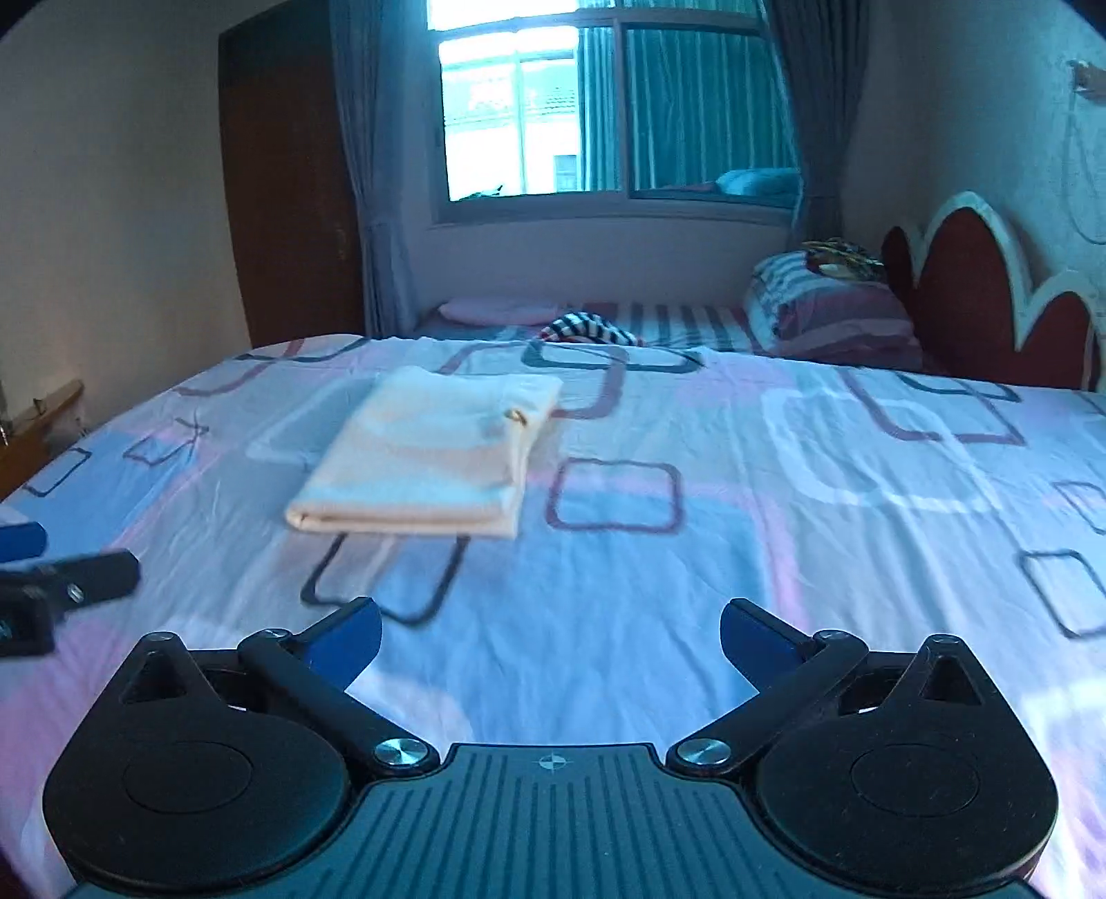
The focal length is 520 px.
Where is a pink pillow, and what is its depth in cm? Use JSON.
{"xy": [498, 311], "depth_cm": 196.7}
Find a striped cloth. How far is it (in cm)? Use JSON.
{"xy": [588, 328], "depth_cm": 120.4}
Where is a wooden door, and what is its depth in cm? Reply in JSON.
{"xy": [290, 193], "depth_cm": 202.8}
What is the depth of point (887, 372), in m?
0.65
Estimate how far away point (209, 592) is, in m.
0.31
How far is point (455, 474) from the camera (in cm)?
39.8
